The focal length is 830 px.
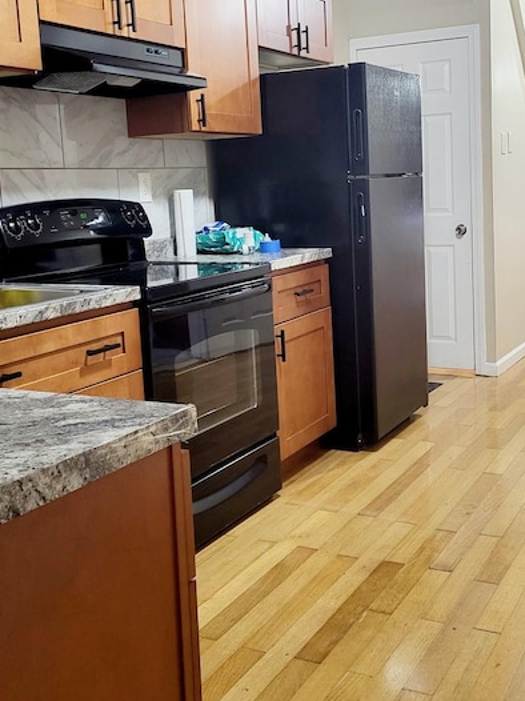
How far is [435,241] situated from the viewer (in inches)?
191

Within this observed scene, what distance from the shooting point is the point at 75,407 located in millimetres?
1144

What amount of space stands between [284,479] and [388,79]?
1.75 meters

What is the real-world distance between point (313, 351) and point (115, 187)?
41.0 inches

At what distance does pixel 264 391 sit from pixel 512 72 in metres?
2.90

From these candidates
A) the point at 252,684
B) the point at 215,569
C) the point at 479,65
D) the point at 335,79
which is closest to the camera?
the point at 252,684

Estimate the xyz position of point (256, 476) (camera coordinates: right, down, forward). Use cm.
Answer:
(-2, 46, 309)

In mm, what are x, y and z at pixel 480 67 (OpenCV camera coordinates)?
(1214, -1579, 4474)

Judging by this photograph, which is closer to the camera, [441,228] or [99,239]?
[99,239]

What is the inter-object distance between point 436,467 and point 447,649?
135 centimetres

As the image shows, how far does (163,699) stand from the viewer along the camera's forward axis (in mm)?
1140

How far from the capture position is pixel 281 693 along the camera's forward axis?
6.58ft

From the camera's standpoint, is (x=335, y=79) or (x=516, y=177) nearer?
(x=335, y=79)

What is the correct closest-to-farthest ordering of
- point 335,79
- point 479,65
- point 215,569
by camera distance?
point 215,569, point 335,79, point 479,65

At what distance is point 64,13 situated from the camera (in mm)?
2504

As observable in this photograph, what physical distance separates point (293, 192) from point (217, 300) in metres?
0.96

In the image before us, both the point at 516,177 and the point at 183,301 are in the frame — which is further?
the point at 516,177

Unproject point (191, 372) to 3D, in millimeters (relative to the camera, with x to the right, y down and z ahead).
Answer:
(-229, 69, 2730)

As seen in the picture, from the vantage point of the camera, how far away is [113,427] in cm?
104

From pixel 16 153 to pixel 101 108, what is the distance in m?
0.46

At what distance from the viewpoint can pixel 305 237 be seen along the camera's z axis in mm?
3579

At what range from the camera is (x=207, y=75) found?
3150mm

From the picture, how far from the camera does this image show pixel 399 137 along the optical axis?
142 inches
